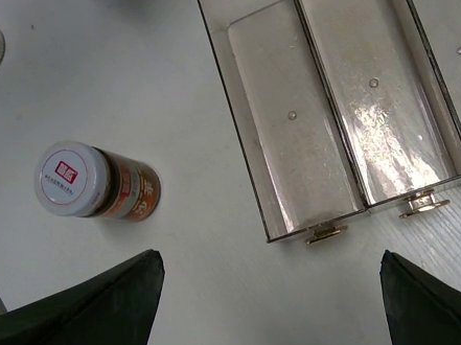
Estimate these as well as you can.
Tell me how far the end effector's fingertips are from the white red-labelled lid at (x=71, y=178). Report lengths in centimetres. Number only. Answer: 24.3
